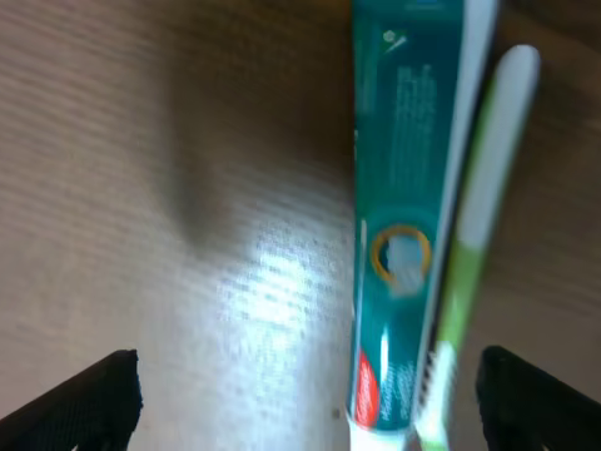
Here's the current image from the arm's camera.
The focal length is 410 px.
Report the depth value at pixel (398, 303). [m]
0.107 m

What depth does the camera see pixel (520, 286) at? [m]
0.118 m

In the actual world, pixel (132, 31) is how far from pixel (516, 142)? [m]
0.103 m

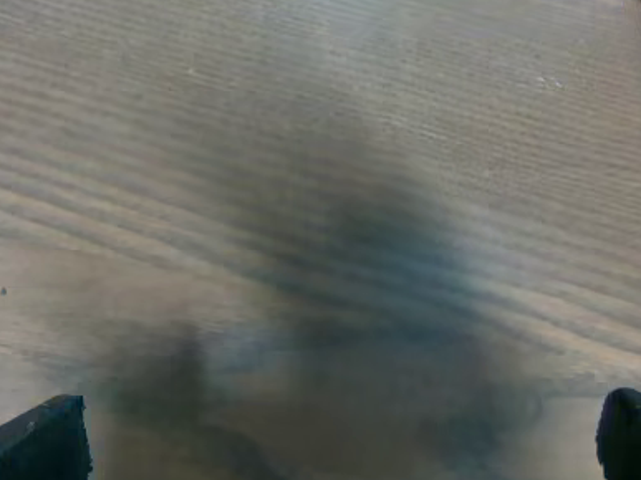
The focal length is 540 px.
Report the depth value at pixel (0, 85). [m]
0.201 m

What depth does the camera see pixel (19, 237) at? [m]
0.179 m

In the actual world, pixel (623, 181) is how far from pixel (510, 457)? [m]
0.121 m

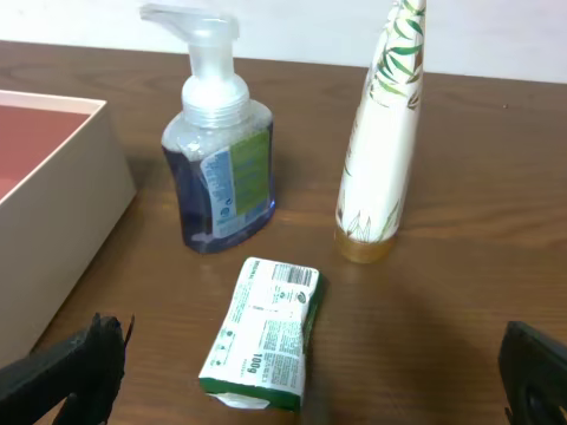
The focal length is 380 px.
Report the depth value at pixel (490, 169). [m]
0.382 m

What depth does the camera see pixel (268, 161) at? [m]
0.287 m

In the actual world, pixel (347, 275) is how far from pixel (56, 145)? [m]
0.262 m

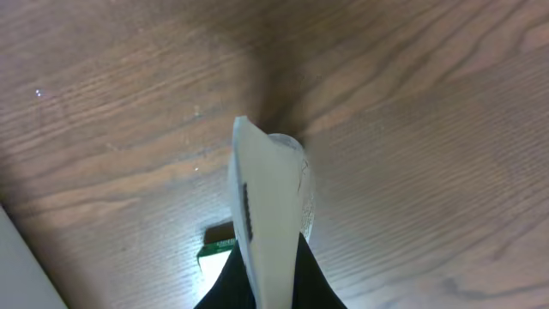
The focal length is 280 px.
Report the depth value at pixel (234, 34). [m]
0.236 m

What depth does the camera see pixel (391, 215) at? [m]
0.259 m

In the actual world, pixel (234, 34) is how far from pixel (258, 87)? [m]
0.048 m

